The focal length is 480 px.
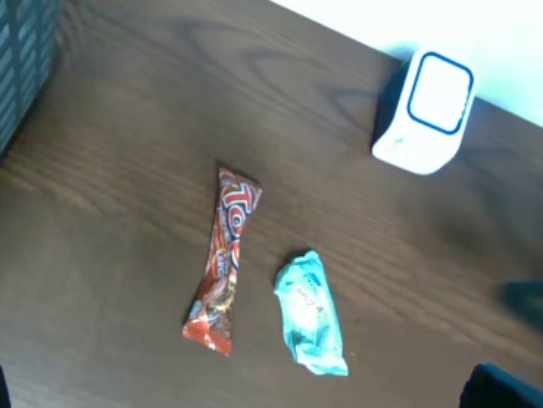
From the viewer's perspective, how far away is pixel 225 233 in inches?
18.55

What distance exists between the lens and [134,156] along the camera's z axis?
493 millimetres

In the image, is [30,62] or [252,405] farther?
[252,405]

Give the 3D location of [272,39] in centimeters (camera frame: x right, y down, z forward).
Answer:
(0.0, -20.8, 61.3)

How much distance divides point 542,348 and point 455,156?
0.26 meters

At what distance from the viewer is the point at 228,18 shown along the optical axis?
0.60m

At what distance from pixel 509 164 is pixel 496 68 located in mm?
130

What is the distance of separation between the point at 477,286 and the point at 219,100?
0.38 metres

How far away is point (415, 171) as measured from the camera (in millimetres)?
609

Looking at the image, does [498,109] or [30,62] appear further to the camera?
[498,109]

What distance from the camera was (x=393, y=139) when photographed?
0.57 m

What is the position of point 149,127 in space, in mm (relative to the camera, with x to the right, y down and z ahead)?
(-133, -83, 510)

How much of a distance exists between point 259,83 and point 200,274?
24.7 cm

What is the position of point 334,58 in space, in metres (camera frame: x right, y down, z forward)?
(0.080, -0.189, 0.638)

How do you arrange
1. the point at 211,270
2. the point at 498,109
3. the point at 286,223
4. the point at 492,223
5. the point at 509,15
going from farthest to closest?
the point at 498,109, the point at 492,223, the point at 509,15, the point at 286,223, the point at 211,270

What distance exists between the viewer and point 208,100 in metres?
0.55

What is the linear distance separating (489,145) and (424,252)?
20.7 centimetres

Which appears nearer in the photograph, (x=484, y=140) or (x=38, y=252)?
(x=38, y=252)

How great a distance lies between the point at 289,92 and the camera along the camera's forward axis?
593 mm

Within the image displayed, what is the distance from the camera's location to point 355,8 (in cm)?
62.0

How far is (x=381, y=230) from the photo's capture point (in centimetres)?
57.0

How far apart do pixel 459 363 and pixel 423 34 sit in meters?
0.41

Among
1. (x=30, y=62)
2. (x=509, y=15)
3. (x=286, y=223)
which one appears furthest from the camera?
(x=509, y=15)
